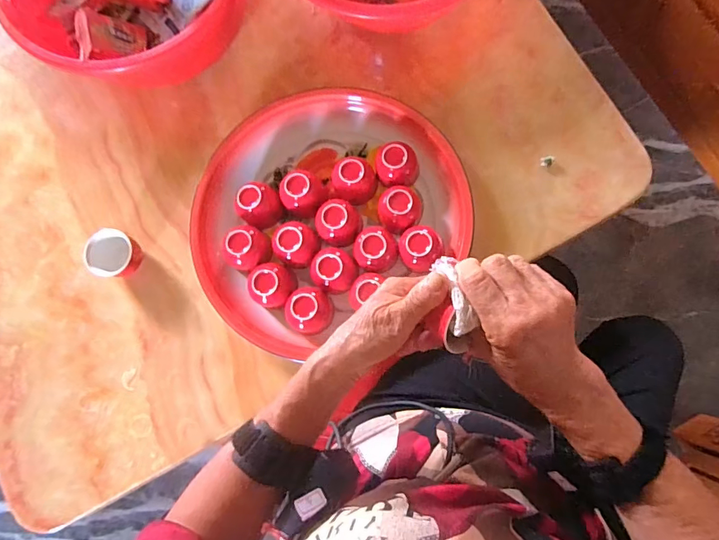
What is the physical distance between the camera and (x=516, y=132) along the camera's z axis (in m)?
0.574

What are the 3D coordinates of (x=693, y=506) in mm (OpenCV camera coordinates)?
(233, 165, 284)

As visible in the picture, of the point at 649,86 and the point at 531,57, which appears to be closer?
the point at 531,57

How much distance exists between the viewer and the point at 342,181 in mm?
551

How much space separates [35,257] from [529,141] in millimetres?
659

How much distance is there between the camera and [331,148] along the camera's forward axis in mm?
604

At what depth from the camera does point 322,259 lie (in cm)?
53.4

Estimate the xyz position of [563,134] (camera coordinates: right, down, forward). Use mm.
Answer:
(268, -178, 561)

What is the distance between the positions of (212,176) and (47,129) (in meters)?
0.268

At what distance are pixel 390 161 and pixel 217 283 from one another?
0.260m

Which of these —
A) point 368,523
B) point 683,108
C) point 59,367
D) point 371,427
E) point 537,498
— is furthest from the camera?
point 683,108

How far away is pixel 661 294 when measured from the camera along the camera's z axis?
1050 millimetres

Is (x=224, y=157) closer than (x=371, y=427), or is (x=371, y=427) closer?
(x=371, y=427)

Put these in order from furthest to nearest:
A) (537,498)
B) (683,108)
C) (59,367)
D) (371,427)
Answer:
(683,108) > (59,367) > (371,427) > (537,498)

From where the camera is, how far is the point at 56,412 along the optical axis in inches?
23.59

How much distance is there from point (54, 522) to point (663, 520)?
65.5 centimetres

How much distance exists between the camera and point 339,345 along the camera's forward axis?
33.9 centimetres

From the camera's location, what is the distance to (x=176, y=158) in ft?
2.074

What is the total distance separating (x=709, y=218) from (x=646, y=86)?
36.8 centimetres

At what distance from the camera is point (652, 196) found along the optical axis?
1068 mm

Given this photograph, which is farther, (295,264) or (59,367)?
(59,367)

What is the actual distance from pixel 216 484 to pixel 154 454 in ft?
0.872

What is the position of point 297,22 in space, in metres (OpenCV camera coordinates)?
(-0.083, -0.348, 0.651)
